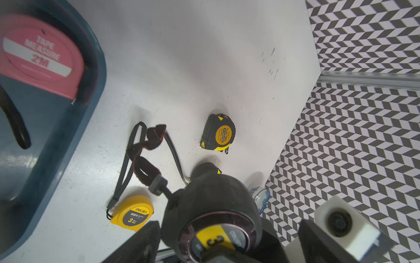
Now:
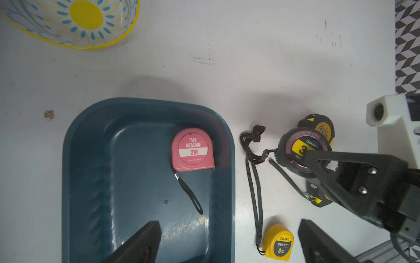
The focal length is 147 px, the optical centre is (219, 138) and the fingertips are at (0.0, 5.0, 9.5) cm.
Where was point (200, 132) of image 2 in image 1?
[67, 43]
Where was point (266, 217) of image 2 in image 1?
[133, 185]
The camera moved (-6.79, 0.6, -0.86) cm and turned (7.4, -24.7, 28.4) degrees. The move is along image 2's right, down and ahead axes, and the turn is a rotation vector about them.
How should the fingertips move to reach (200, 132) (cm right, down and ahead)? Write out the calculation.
Match in image 1: (67, 43)
Lens distortion: small
Corrected for the turn = (67, 43) rotated by (-7.4, 24.7, -28.4) degrees = (150, 133)
Disparity in x = 150 − 200 = -50 px
Pixels from centre = 150 − 219 = -69 px
Depth = (focal length × move right − pixels from centre × move ahead) ÷ disparity = (147 × (-6.79) − (-69) × (-0.86)) ÷ (-50) = (-998.13 − 59.34) ÷ (-50) = -1057.47 ÷ (-50) = 21.1 cm
Right of the camera = (x − centre x) × depth ÷ focal length = (200 − 219) × 21.1 ÷ 147 = -2.7 cm
Down from the camera = (y − centre y) × depth ÷ focal length = (132 − 138) × 21.1 ÷ 147 = -0.9 cm
From the fingertips = (right, down, depth) − fingertips = (-2.7, -0.9, 21.1) − (0.0, 5.0, 9.5) = (-2.7, -5.9, 11.6) cm
Is that point where the fingertips would close? no
